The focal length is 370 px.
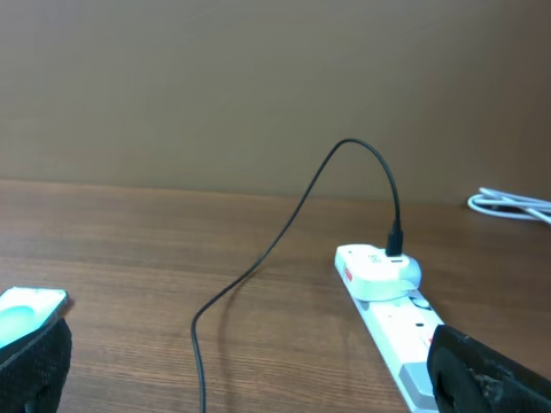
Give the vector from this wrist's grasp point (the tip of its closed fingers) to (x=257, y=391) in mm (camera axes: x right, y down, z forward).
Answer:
(-8, 112, 198)

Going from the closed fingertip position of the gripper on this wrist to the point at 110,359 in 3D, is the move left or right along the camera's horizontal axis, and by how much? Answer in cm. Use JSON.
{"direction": "left", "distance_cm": 13.4}

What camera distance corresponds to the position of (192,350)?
324mm

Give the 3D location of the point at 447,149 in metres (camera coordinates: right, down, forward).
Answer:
(0.276, -0.092, 0.620)

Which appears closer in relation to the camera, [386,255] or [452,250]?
[386,255]

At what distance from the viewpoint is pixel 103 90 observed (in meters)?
0.58

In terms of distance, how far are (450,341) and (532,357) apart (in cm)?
33.8

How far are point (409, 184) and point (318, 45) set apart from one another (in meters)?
0.27

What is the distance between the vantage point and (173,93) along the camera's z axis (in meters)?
0.58

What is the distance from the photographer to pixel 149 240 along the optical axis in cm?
48.5

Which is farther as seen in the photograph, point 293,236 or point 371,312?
point 293,236

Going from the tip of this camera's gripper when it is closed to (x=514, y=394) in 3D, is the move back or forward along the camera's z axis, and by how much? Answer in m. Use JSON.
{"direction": "back", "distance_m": 0.026}

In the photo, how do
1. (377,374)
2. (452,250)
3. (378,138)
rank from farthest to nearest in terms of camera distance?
(378,138), (452,250), (377,374)

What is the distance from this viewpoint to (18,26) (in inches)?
21.30

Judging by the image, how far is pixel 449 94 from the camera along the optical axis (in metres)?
0.58

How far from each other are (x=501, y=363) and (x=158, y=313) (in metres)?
0.34

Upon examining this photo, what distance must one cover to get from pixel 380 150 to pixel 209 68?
304 millimetres

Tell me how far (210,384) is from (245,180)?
1.304ft

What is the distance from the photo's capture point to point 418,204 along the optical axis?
65.2 centimetres

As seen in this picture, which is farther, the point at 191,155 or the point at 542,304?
the point at 191,155

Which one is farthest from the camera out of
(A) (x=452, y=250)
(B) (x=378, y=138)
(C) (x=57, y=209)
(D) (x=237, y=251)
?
(B) (x=378, y=138)

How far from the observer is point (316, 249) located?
49.2 cm

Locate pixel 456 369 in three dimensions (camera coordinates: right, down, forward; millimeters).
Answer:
(40, 37, 86)

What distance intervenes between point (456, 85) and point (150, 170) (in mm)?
508

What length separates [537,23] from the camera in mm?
541

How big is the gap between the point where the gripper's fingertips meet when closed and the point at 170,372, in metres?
0.24

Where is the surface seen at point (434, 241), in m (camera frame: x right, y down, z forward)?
(0.220, 0.049, 0.531)
